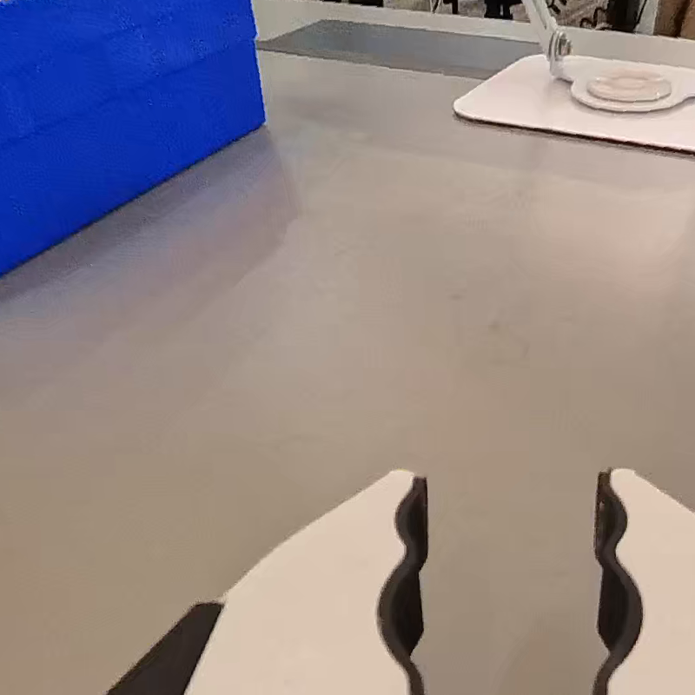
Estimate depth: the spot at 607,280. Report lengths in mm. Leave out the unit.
342
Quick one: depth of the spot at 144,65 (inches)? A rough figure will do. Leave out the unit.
19
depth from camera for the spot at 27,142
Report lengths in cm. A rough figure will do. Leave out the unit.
42
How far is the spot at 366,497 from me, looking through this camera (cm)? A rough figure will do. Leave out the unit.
12
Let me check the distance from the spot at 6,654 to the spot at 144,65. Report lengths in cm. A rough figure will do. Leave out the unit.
35
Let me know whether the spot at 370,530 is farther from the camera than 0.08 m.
yes
